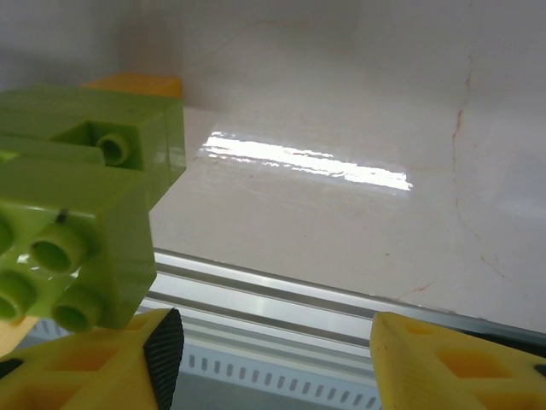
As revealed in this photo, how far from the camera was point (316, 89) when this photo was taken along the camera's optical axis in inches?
6.38

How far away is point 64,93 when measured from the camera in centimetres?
12.3

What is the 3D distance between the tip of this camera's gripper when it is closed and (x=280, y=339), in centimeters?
17.8

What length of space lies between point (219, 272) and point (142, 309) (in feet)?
0.261

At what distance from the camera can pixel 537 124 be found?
0.512 ft

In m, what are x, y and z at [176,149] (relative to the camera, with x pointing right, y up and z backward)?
(-0.040, 0.023, -0.140)

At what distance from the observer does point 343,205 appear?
192 millimetres

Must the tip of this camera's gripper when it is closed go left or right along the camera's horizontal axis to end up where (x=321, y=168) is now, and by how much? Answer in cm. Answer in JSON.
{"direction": "right", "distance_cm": 2.6}

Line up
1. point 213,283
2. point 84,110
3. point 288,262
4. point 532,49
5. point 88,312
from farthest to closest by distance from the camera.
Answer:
point 213,283 → point 288,262 → point 532,49 → point 84,110 → point 88,312

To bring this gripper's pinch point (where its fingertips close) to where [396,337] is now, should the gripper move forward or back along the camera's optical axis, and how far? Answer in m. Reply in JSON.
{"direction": "back", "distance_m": 0.018}

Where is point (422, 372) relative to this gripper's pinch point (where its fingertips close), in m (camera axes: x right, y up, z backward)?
(0.027, 0.002, 0.031)

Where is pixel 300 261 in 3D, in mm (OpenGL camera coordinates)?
(19, -37, -217)

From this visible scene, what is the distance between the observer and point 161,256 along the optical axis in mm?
232

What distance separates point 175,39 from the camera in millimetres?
160

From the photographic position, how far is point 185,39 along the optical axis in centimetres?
15.9

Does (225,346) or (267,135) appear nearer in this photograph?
(267,135)

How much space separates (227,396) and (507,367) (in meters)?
0.300

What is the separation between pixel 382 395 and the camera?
3.37 inches

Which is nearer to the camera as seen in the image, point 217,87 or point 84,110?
point 84,110

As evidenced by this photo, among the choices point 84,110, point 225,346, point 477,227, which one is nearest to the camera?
point 84,110

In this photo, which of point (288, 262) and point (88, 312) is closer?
point (88, 312)

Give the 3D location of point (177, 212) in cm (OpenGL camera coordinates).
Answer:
(-5.9, -0.4, -21.1)

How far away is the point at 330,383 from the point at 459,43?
255 mm

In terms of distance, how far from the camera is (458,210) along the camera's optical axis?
18.3cm

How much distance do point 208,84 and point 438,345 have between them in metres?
0.149

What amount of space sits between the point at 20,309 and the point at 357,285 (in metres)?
0.189

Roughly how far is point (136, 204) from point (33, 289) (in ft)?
0.089
